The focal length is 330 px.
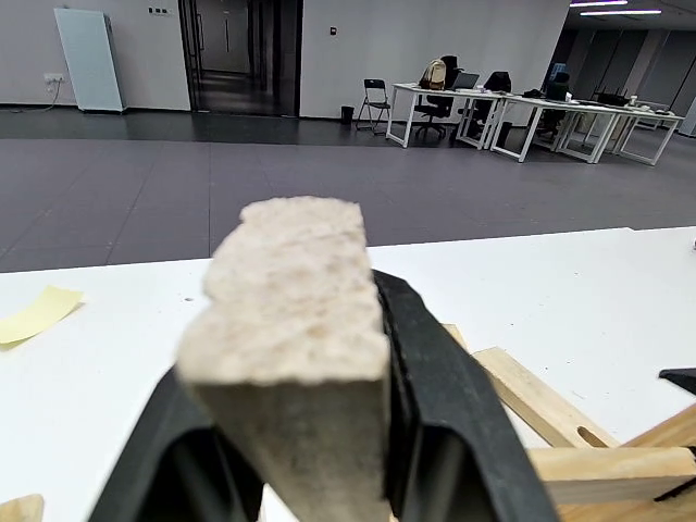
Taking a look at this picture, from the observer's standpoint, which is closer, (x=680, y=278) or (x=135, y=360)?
(x=135, y=360)

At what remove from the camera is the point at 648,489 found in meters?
0.139

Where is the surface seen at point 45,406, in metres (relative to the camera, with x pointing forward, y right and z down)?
(0.221, -0.202, 0.091)

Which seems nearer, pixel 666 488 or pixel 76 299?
pixel 666 488

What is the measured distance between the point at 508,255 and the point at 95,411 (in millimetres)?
484

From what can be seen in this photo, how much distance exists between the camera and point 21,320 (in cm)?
28.0

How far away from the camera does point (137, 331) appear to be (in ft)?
0.933

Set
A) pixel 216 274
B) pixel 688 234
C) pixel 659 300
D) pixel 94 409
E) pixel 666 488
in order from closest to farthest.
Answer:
pixel 216 274 < pixel 666 488 < pixel 94 409 < pixel 659 300 < pixel 688 234

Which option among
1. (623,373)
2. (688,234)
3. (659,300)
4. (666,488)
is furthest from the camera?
(688,234)

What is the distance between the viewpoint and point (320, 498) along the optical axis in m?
0.068

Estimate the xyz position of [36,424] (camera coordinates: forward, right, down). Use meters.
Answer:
(0.211, -0.199, 0.099)

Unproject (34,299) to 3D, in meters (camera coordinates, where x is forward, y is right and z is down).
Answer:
(0.301, -0.284, 0.025)

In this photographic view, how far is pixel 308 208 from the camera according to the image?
3.04 inches

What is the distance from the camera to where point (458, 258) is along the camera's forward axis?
44.2 centimetres

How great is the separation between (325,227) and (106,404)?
0.806ft

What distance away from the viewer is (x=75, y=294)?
0.313 metres

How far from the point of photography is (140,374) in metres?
0.250

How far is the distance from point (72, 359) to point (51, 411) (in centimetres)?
4.6

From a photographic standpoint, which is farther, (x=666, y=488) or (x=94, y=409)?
(x=94, y=409)

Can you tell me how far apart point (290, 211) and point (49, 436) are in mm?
247

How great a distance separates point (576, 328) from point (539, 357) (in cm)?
7.8

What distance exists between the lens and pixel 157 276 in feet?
1.139

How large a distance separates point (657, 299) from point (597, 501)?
390 millimetres
